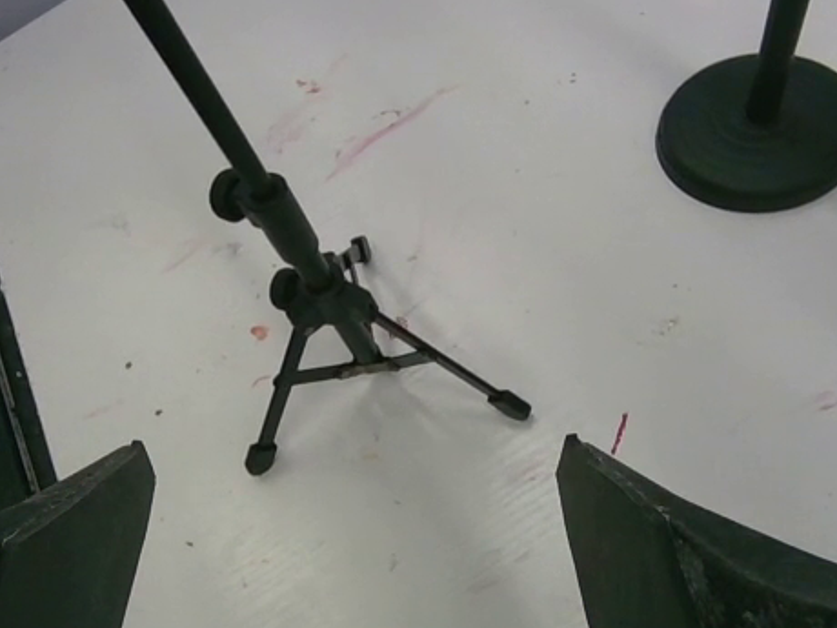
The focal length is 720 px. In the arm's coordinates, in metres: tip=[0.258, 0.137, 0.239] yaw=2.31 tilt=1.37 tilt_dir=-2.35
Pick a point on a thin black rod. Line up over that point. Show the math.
Thin black rod: at (788, 0)
Where the gripper would land: (490, 624)
Error right in the picture ≈ 0.176 m
Error up in the picture ≈ 0.257 m
Picture right, in the arm's axes = (cos(yaw), sin(yaw)) = (cos(2.31), sin(2.31)) = (-0.674, 0.739)
Picture up, in the arm's axes = (-sin(yaw), cos(yaw)) = (-0.739, -0.674)
Move = error right × picture right + error up × picture up = 0.176 × (-0.674, 0.739) + 0.257 × (-0.739, -0.674) = (-0.309, -0.043) m
Target = tip + move = (0.258, 0.137) + (-0.309, -0.043) = (-0.051, 0.094) m
Length of the move = √((-0.309)² + (-0.043)²) = 0.312 m
Already lined up (within 0.02 m)? 0.312 ≥ 0.02, so no
